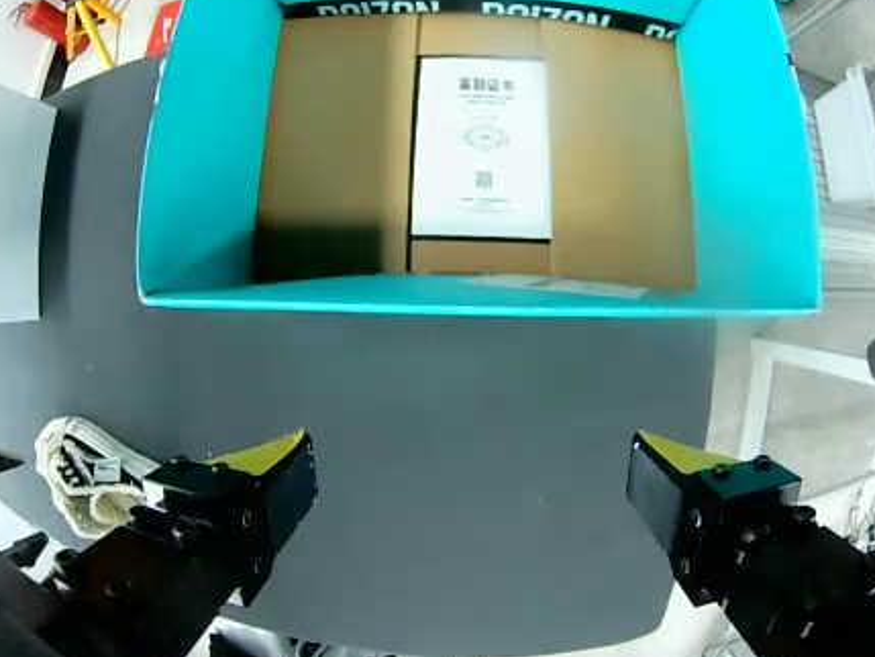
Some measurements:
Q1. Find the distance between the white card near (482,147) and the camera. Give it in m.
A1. 0.347 meters or so.

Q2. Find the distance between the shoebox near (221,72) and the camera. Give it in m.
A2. 0.250 meters or so.

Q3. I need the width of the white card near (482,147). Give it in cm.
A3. About 11.1 centimeters, judging by the image.

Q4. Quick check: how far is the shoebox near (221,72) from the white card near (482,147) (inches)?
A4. Just about 8.7 inches.

